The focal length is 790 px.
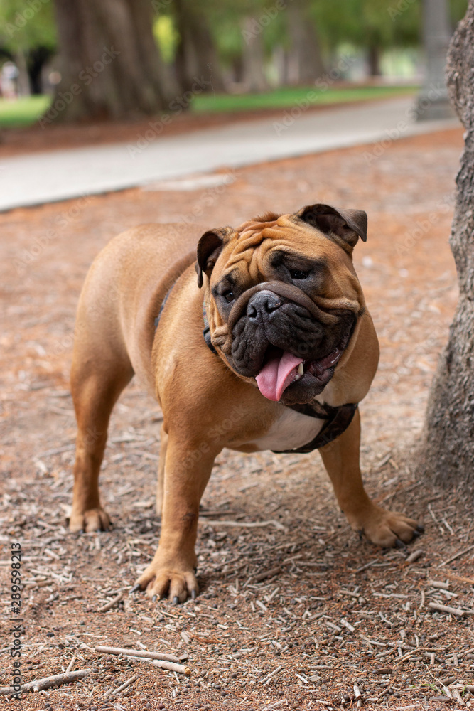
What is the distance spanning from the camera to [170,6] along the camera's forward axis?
120 feet

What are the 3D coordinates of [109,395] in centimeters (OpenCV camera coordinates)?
(-61, 19, 379)

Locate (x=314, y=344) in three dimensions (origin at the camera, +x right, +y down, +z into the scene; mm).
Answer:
(263, -37, 2695)

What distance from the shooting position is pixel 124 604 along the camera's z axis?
3.28 meters

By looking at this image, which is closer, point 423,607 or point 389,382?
point 423,607

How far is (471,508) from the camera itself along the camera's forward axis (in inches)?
141

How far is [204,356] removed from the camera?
3082 millimetres

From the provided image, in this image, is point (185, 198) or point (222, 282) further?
point (185, 198)

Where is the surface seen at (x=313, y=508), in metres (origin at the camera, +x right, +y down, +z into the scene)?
(0.38, 0.77, 3.99)

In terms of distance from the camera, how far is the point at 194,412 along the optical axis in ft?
10.1

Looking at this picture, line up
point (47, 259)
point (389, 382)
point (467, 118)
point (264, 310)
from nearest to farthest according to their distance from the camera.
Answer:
point (264, 310)
point (467, 118)
point (389, 382)
point (47, 259)

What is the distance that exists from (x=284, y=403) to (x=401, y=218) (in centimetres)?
689

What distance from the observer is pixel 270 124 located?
2289 cm

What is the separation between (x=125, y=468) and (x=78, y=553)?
0.92 meters

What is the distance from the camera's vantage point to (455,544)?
3.47m

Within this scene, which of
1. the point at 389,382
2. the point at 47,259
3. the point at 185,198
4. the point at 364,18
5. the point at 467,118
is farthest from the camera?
the point at 364,18

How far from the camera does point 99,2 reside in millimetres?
23234

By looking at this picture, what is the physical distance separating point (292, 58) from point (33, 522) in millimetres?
72190

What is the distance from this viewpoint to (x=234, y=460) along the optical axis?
468cm

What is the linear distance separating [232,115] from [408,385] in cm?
2263

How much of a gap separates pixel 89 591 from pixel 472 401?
6.19 ft

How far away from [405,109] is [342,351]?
24486 mm

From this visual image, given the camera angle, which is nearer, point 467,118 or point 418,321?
point 467,118
